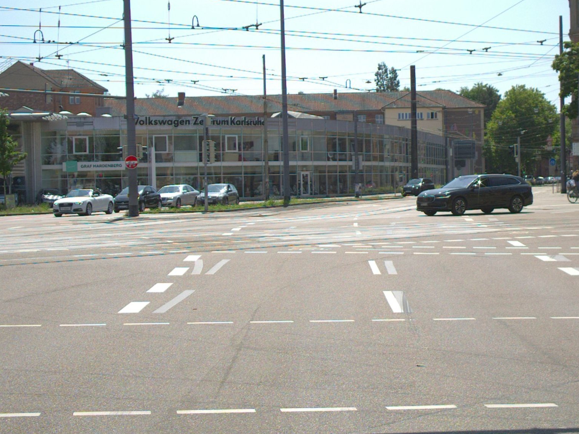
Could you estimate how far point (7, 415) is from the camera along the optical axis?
8.71 m

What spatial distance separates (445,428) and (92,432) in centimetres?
222

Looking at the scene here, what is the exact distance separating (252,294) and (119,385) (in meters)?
8.45

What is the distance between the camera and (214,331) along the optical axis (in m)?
13.8

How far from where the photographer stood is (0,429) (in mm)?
8231

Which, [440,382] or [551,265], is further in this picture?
[551,265]

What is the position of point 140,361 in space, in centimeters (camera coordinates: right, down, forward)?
(-130, 125, 1141)

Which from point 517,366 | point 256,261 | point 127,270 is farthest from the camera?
point 256,261

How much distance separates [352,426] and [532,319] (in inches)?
277

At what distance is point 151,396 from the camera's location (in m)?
9.30

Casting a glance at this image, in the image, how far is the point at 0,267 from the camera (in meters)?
23.1

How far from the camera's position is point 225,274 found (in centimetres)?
2167

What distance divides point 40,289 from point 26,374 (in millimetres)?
8560

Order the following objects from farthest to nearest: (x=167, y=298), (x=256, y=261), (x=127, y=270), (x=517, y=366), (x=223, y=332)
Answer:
1. (x=256, y=261)
2. (x=127, y=270)
3. (x=167, y=298)
4. (x=223, y=332)
5. (x=517, y=366)

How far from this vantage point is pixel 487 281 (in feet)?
67.0

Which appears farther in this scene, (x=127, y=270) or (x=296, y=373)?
(x=127, y=270)

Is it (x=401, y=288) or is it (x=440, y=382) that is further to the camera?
(x=401, y=288)

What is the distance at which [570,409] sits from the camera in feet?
29.4

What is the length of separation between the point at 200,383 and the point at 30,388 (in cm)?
129

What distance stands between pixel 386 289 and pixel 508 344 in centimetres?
640

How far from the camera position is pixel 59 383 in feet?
33.0

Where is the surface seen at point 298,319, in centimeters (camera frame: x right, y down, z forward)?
(10, 118, 1511)

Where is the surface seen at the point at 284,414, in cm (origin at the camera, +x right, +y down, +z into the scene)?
(-3, 132, 872)
